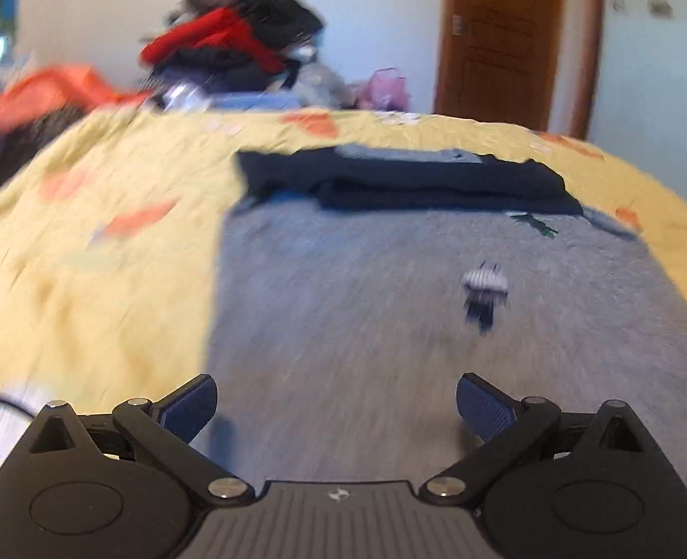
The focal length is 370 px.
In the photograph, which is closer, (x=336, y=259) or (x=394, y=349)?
(x=394, y=349)

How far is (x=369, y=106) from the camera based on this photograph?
78.49 inches

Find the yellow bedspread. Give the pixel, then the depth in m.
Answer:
(95,256), 0.275 m

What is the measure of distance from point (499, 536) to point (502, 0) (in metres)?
2.852

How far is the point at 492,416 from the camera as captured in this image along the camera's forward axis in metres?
0.105

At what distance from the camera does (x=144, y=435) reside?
73 mm

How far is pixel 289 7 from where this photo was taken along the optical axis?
169.3 centimetres

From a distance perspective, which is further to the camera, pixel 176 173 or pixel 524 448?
pixel 176 173

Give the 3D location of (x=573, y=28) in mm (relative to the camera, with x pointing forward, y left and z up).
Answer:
(1850, -1659, 1824)

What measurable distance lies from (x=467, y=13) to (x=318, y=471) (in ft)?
8.834

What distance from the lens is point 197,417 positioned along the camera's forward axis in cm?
11.6

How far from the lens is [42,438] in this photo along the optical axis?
64 mm

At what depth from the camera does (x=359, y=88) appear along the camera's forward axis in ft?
6.635

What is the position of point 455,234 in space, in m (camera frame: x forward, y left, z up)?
(0.327, -0.102, 0.041)

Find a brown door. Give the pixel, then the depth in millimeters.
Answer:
[502, 42], 2026 millimeters

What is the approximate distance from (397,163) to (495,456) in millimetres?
383

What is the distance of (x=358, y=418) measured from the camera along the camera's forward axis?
171mm

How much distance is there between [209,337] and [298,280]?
0.075 m

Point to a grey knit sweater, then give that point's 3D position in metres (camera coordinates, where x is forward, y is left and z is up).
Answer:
[393,306], at (0.241, -0.032, -0.017)

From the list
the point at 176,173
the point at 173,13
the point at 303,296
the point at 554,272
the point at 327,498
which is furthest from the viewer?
the point at 173,13
